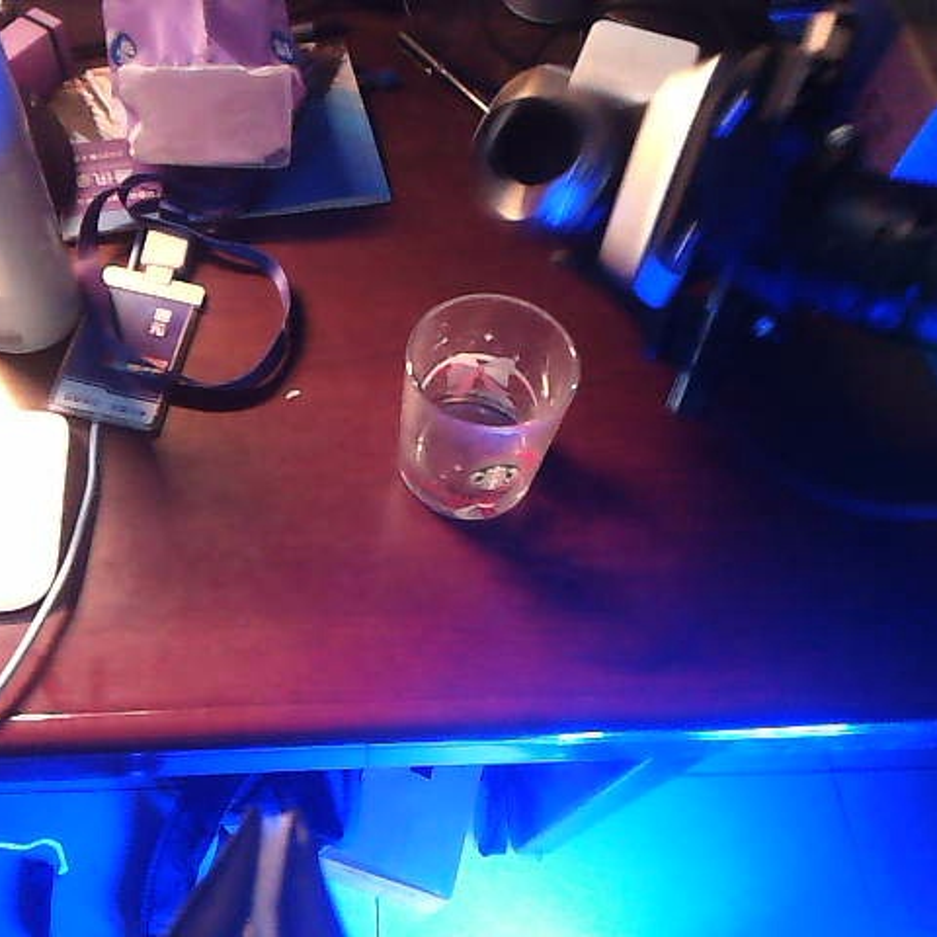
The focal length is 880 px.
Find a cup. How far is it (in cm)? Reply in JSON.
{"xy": [492, 369], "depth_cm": 44.2}
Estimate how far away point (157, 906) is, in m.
1.05
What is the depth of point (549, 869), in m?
1.12
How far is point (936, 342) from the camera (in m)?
0.34
